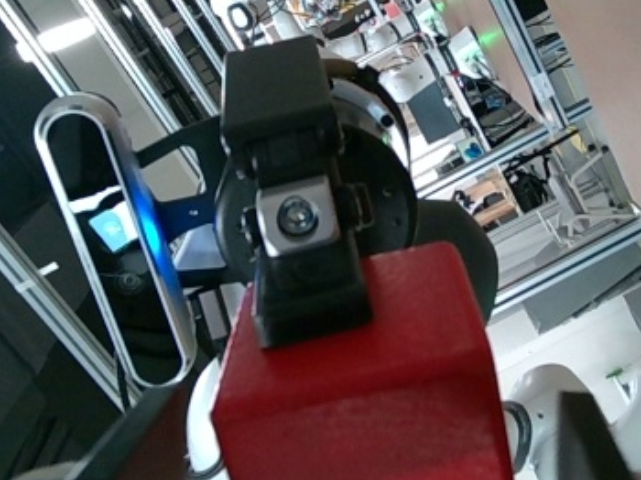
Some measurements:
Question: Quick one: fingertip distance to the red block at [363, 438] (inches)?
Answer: 1.2 inches

